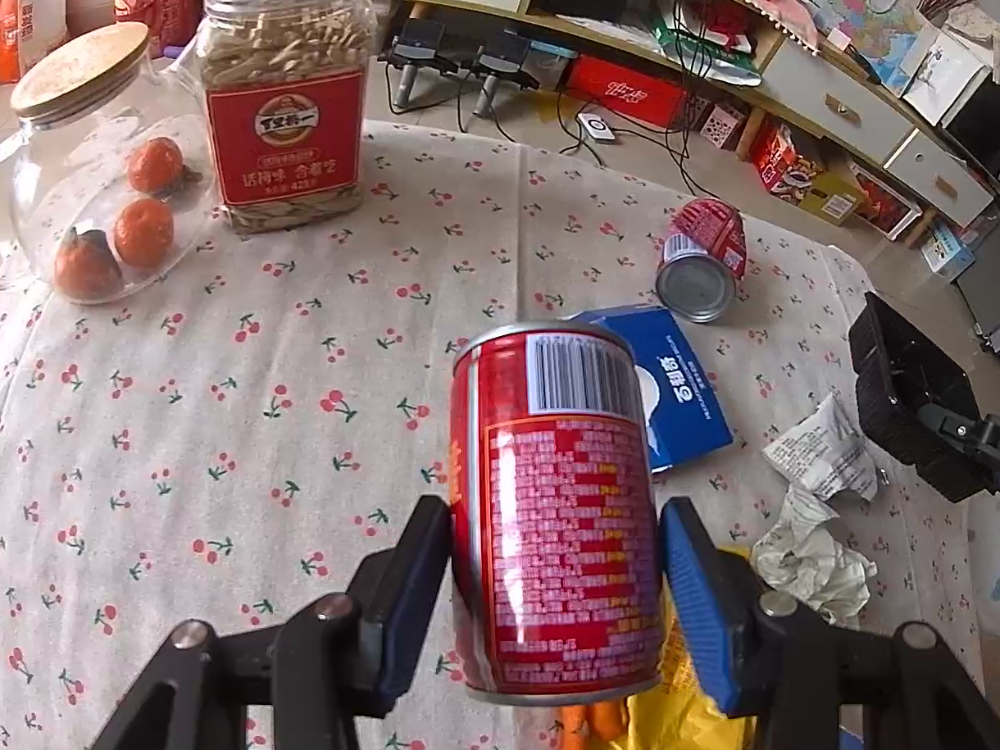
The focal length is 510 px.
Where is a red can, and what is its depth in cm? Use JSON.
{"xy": [557, 571], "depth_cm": 9.4}
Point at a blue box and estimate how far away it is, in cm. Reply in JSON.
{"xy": [685, 420], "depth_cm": 26.1}
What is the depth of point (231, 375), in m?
0.21
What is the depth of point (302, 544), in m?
0.19
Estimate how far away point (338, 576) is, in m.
0.18
